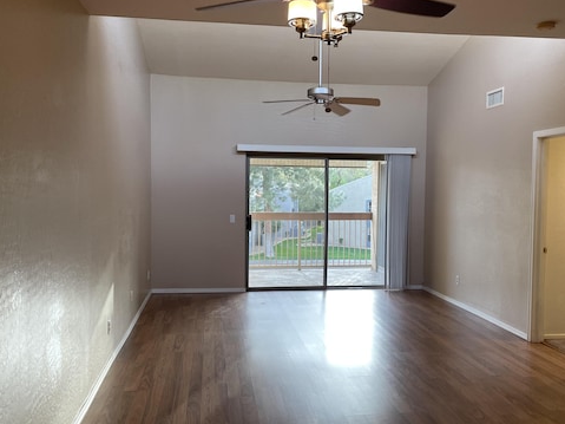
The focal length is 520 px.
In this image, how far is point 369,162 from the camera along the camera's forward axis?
25.1 feet

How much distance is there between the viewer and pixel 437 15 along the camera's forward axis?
2393 millimetres

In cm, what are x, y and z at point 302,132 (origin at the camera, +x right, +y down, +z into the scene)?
(29, -112, 734)

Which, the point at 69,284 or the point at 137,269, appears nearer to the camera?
the point at 69,284

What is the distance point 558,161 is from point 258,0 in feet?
12.6

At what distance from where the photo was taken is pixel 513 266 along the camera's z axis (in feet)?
17.3

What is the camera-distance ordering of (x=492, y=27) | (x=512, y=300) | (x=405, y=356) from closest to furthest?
1. (x=492, y=27)
2. (x=405, y=356)
3. (x=512, y=300)

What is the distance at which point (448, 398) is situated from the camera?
354 centimetres

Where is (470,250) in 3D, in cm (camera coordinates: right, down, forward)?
(228, 47, 623)

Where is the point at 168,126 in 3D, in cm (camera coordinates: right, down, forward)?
(-156, -116, 713)

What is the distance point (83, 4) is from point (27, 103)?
128 centimetres

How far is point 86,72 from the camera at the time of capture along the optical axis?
3422mm

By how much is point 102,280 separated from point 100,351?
1.70ft

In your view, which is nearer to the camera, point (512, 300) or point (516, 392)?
point (516, 392)

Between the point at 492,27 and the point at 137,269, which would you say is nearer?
the point at 492,27

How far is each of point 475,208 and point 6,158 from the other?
208 inches

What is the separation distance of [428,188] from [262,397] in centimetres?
486

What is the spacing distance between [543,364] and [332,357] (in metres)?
1.77

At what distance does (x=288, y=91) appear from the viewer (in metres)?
7.28

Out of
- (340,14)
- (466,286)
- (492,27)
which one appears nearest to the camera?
(340,14)

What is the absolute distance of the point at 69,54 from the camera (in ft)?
9.84

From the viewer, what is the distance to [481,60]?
5.94 metres

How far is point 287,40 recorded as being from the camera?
20.9 ft
